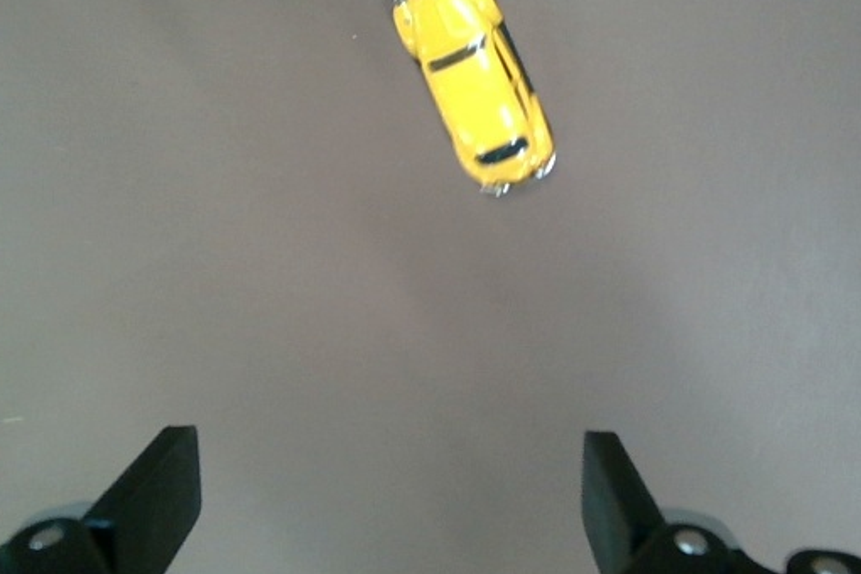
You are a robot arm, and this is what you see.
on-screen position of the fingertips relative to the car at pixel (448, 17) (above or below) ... Below.
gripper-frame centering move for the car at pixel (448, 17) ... 1.6 centimeters to the right; 12.8 centimeters up.
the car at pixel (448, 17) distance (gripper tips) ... 19.2 centimeters.
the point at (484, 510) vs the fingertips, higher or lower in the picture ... Lower.
